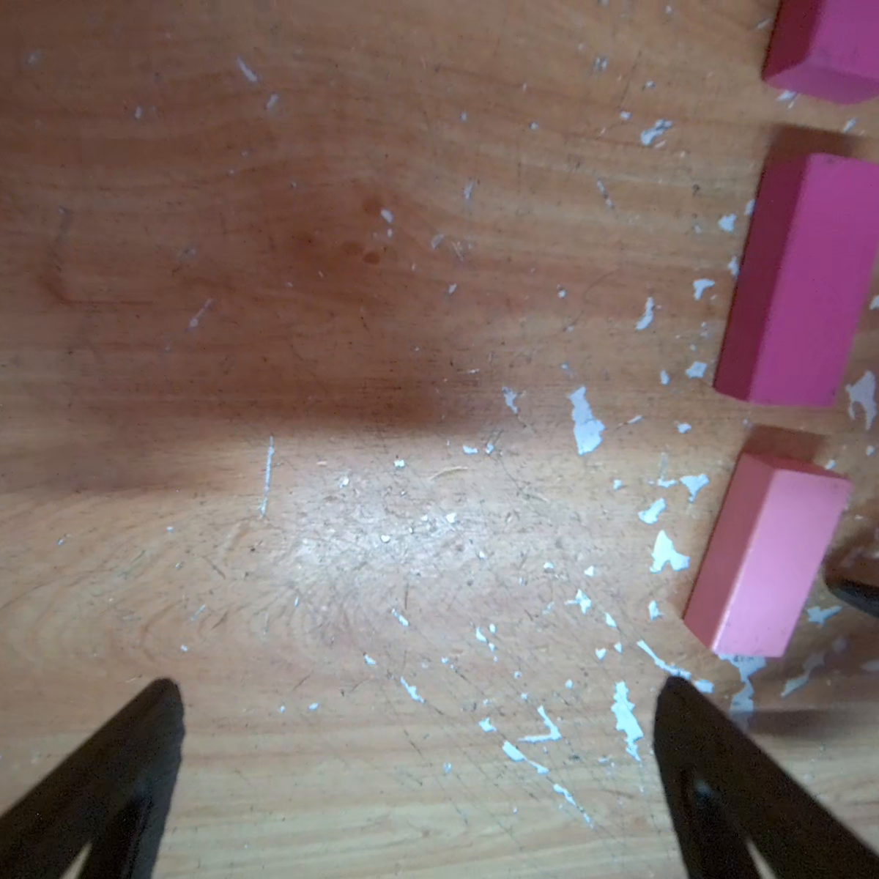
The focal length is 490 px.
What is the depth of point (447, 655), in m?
0.161
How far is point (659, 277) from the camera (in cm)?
13.7
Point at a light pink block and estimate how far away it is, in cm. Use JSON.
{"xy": [784, 505], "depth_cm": 14.7}
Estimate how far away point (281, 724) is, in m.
0.158
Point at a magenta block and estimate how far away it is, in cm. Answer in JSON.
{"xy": [822, 196], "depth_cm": 12.2}
